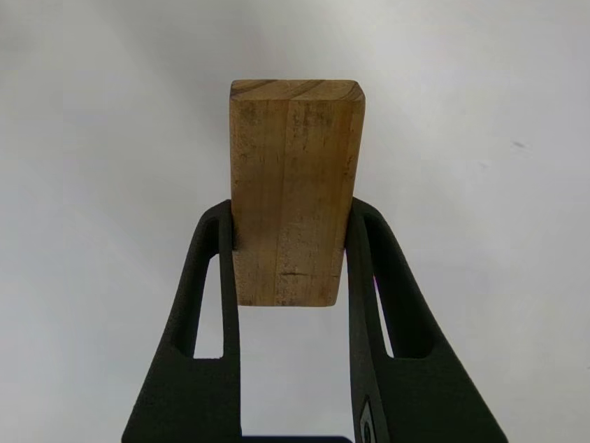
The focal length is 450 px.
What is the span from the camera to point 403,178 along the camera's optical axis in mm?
247

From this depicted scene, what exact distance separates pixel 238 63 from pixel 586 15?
0.160m

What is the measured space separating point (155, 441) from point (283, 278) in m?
0.079

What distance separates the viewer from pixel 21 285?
242 mm

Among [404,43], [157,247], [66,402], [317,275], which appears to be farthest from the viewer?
[66,402]

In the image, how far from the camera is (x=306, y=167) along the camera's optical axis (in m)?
0.125

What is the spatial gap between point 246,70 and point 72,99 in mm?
84

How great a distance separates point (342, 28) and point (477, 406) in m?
0.178

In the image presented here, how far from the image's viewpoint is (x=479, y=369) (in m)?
0.315

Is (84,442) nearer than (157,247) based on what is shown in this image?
No

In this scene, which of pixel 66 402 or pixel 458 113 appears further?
pixel 66 402

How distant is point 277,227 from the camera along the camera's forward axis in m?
0.134

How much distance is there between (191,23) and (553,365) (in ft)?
1.027

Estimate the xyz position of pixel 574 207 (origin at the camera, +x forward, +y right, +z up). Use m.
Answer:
(0.269, 0.154, 0.007)

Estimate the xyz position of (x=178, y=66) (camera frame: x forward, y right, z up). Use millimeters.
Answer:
(207, -55, 72)

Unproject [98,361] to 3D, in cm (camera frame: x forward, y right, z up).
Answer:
(27.2, -12.5, -8.9)

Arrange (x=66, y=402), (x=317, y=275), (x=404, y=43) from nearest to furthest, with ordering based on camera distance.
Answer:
(x=317, y=275) → (x=404, y=43) → (x=66, y=402)

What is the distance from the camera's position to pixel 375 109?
0.753 ft

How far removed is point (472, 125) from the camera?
240 millimetres

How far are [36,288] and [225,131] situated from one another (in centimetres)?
14.3

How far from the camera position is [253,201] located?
13.0 cm

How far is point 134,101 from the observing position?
8.31 inches

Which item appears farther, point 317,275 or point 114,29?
point 114,29
